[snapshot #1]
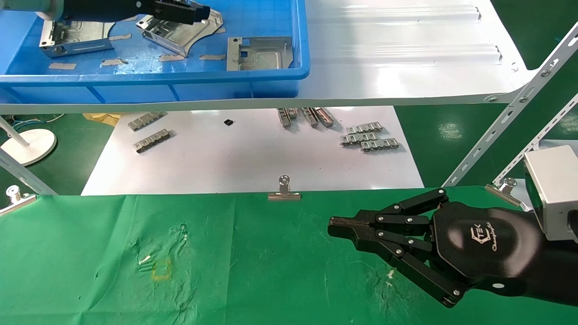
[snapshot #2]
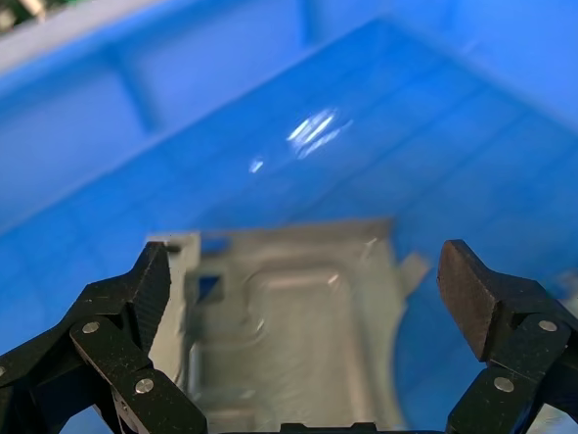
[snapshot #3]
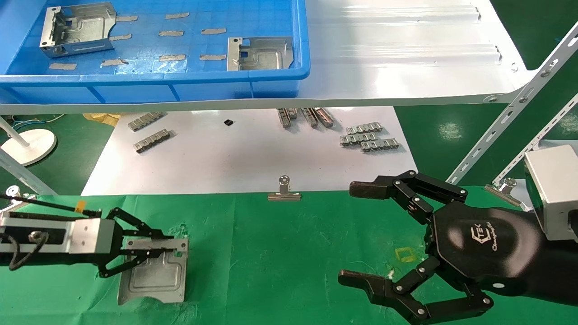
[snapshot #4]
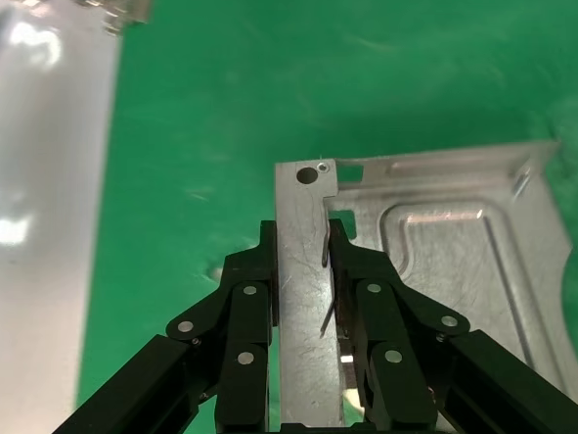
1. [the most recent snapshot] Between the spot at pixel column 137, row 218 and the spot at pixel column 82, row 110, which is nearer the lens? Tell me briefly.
Closer: the spot at pixel column 137, row 218
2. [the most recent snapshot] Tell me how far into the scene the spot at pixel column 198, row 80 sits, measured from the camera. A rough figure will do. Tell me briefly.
Depth: 26 centimetres.
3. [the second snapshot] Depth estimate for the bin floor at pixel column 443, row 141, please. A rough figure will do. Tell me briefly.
Estimated at 27 centimetres.
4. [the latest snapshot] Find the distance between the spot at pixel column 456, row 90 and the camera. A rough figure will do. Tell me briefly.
Depth: 21 centimetres.
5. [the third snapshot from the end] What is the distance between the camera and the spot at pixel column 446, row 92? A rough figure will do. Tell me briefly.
Roughly 29 centimetres.
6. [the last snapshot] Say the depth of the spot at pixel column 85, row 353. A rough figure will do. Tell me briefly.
22 centimetres or so.
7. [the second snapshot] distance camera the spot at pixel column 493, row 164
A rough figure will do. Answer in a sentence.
Its depth is about 26 centimetres.
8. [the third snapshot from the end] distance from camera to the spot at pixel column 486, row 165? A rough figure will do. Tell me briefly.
Estimated at 26 centimetres.
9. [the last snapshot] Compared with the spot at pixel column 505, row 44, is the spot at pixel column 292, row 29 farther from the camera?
yes
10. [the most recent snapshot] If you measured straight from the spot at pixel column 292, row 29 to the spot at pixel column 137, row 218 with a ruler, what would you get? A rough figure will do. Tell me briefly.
Estimated: 14 centimetres.
